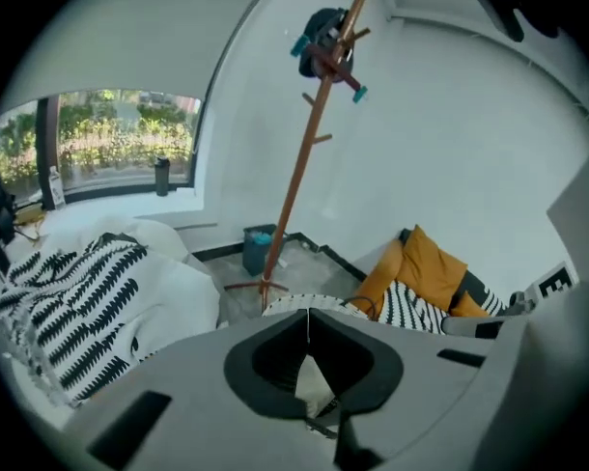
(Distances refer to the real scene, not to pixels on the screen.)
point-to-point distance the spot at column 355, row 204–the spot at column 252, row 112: 0.99 meters.
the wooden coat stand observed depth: 0.44 meters.
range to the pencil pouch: Pencil pouch not visible.
